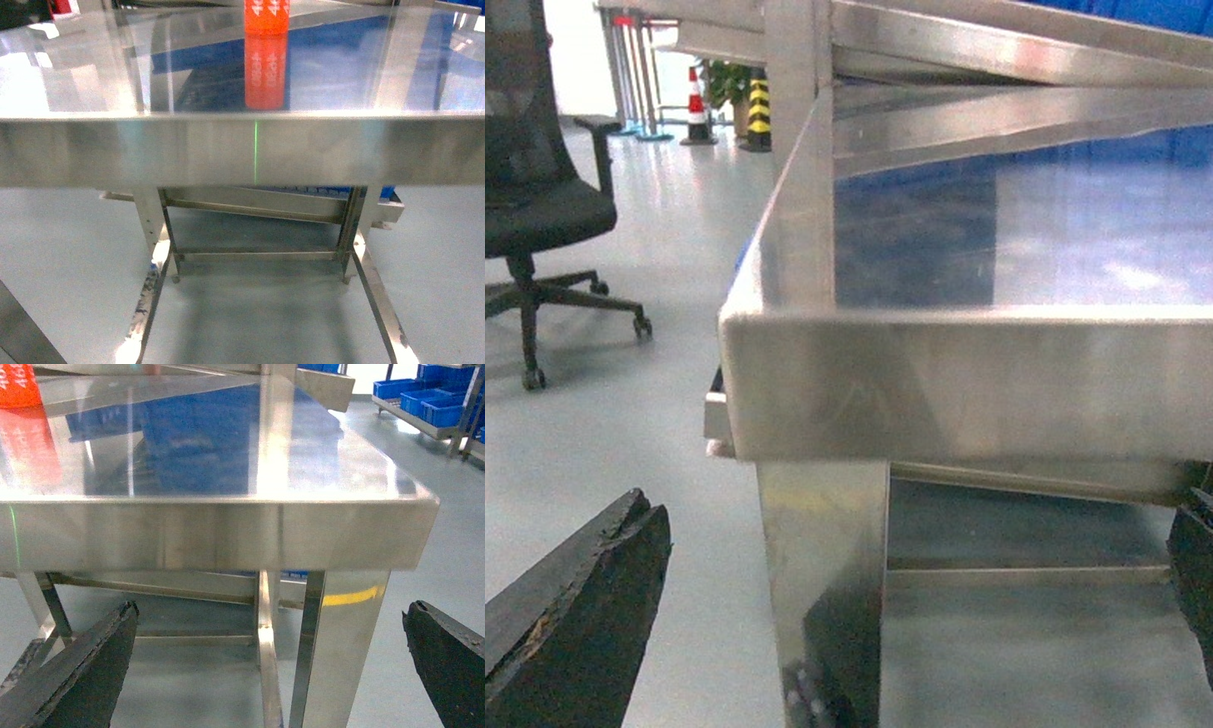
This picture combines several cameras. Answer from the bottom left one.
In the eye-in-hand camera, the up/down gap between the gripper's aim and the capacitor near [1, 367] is 0.049 m up.
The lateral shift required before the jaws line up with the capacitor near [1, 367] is 0.248 m left.
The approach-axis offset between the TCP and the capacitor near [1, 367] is 0.288 m.
